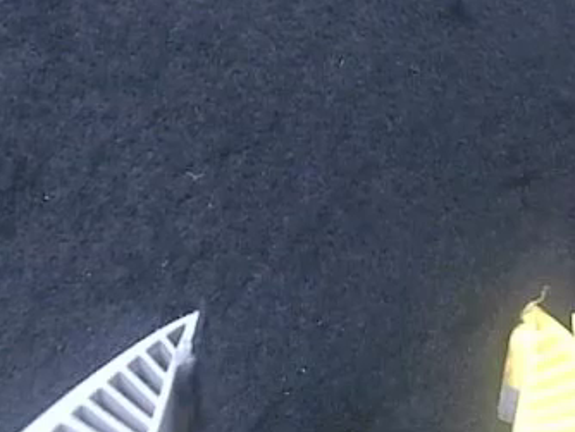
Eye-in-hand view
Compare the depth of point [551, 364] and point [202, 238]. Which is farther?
Point [202, 238] is the farther one.
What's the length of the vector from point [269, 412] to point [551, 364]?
That's roughly 8.7 cm.
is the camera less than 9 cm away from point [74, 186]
no
